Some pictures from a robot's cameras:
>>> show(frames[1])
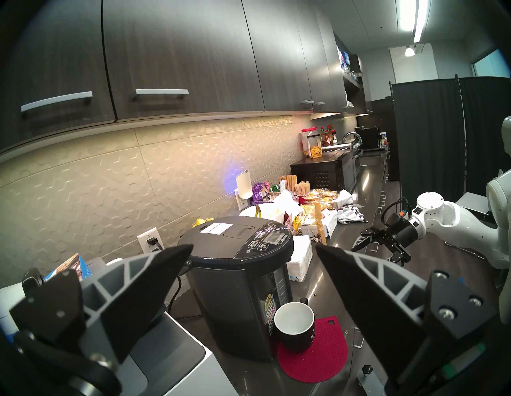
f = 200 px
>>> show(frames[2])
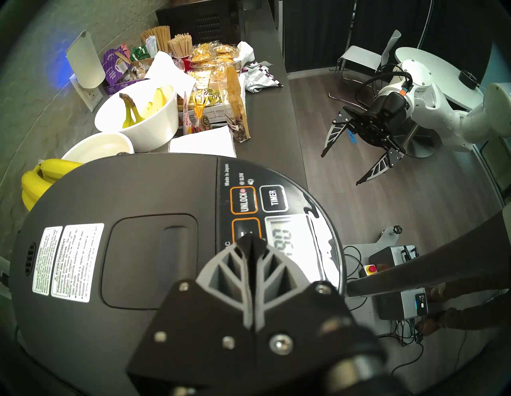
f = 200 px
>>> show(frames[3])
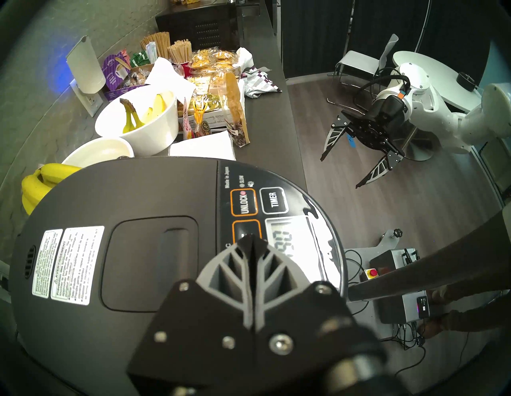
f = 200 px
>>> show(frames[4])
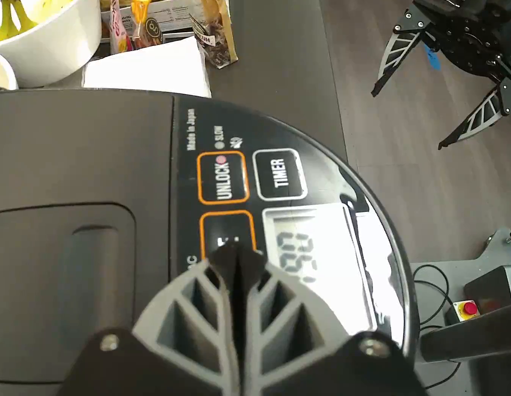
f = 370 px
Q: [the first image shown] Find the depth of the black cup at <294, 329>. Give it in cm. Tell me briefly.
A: About 47.0 cm.
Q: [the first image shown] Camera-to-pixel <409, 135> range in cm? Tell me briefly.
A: Pixel <409, 135> sits about 201.8 cm away.
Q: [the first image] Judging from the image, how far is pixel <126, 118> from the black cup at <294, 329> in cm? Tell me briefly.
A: Straight line: 60.0 cm.
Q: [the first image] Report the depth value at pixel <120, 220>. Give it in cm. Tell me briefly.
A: Its depth is about 59.5 cm.
